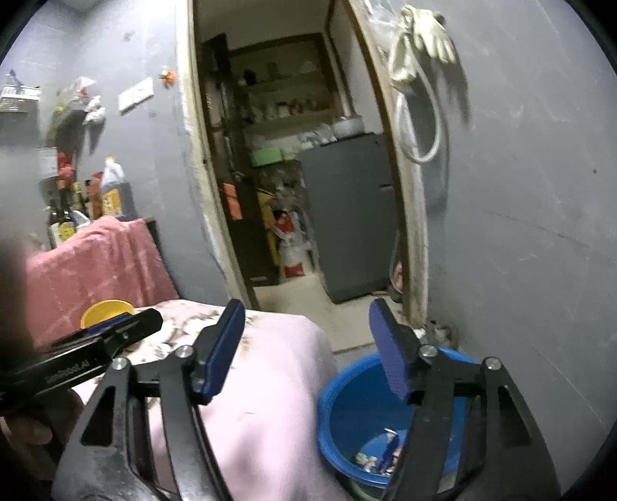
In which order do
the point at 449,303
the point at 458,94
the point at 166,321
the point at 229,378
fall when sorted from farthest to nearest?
the point at 449,303 > the point at 458,94 > the point at 166,321 > the point at 229,378

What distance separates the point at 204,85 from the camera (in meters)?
0.735

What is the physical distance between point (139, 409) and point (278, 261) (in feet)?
5.702

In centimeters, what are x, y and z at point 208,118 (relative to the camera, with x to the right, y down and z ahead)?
(-37.0, -49.2, 77.0)

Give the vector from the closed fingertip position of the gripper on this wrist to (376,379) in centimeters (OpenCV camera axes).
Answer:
(13.5, 21.6, 25.3)

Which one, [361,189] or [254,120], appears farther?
[254,120]

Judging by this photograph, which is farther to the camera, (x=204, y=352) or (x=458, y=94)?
(x=458, y=94)

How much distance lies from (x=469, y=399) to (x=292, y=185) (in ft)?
5.602

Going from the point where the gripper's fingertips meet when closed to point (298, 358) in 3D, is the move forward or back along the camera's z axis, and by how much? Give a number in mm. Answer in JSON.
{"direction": "forward", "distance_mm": 212}

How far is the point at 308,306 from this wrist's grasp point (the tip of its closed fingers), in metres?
1.296

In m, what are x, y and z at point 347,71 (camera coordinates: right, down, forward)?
(0.332, -1.343, 1.447)

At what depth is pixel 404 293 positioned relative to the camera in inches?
39.83

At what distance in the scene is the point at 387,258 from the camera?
1.239 metres

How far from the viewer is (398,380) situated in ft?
0.242

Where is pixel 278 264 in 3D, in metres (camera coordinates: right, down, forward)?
(-0.192, 0.142, 1.792)

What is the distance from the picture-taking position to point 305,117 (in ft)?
6.098

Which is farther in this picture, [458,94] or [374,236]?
[374,236]

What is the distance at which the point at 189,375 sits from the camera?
0.218ft

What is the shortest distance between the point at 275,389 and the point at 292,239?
1474 millimetres

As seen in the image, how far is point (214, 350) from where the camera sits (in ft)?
0.250

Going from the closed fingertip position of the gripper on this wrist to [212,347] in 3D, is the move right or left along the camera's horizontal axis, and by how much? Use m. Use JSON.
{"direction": "left", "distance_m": 0.035}

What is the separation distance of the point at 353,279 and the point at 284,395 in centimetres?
105.2

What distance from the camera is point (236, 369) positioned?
314 mm

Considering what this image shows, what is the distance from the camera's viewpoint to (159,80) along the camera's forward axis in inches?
23.88

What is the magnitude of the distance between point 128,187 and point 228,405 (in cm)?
73.5

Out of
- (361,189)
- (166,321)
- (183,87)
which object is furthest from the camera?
(361,189)

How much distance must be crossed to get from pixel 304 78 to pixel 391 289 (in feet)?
6.018
